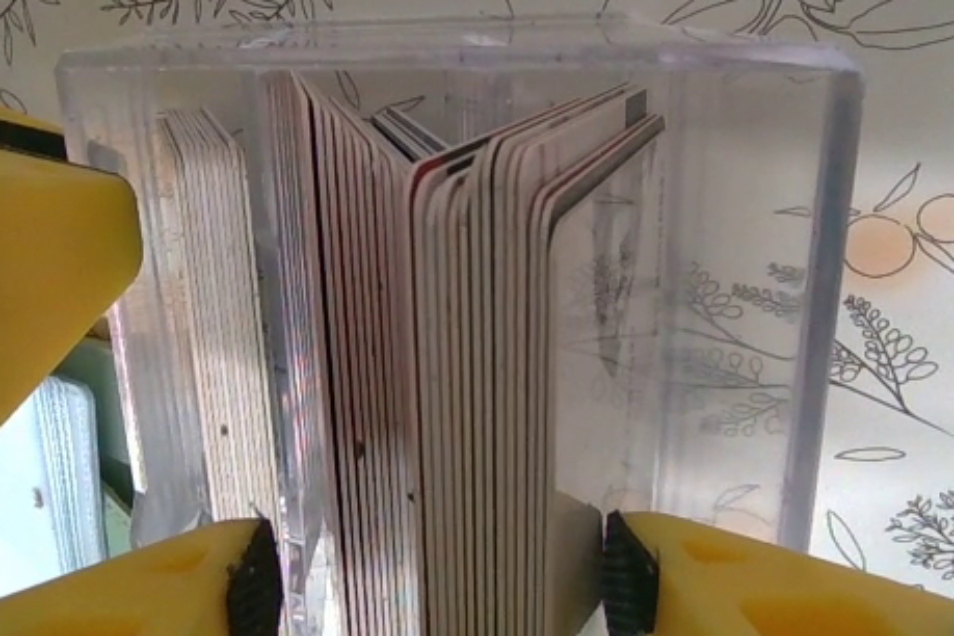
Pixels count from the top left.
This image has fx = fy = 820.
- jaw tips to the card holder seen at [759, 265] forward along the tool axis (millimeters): 55
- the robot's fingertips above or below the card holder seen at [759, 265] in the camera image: below
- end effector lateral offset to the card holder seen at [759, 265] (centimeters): 5.6 to the right
